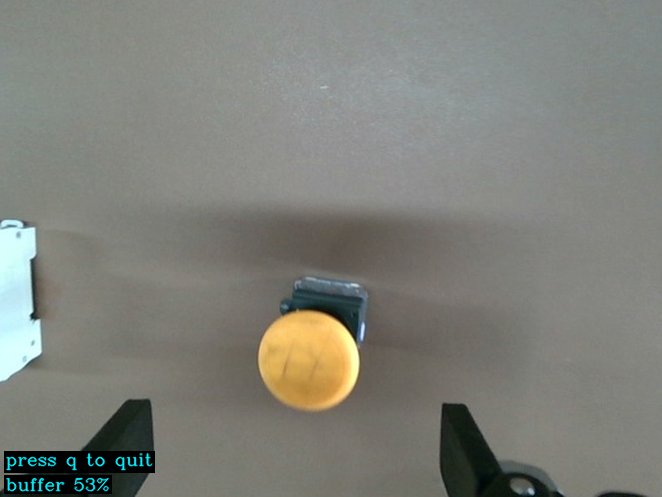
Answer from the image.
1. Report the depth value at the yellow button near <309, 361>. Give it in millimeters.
about 188 mm
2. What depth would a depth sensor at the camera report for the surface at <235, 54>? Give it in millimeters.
about 245 mm
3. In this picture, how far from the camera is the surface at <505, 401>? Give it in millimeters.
about 269 mm
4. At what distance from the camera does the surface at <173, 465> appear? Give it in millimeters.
about 288 mm
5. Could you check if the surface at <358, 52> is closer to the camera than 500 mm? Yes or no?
yes
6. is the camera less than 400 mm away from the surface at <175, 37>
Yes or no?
yes
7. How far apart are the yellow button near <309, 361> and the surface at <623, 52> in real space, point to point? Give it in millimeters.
about 209 mm
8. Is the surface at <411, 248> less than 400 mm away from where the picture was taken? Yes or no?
yes
